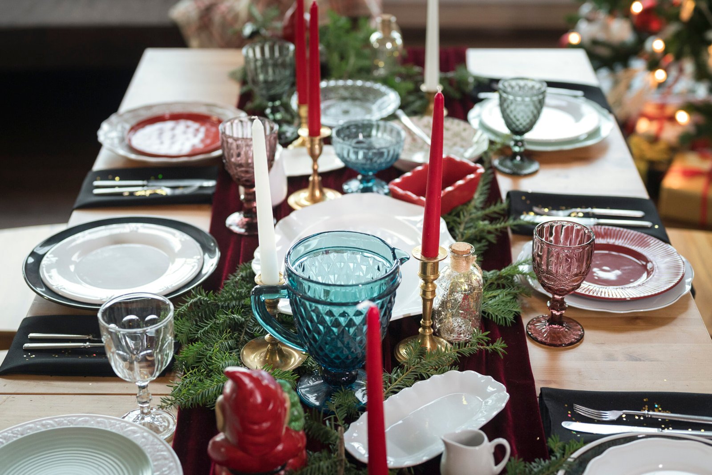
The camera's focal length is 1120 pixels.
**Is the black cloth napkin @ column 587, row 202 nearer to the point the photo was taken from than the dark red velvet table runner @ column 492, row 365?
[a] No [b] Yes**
[a]

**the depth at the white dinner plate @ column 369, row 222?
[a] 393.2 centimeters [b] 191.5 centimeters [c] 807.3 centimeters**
[b]

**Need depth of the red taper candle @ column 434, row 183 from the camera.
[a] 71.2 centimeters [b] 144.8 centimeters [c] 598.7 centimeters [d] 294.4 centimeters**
[b]

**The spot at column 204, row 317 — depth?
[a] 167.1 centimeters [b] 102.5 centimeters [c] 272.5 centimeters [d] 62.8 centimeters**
[a]

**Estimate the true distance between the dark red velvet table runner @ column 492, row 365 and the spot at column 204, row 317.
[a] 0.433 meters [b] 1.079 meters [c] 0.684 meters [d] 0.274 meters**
[a]

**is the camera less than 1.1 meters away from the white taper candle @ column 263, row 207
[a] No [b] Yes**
[a]

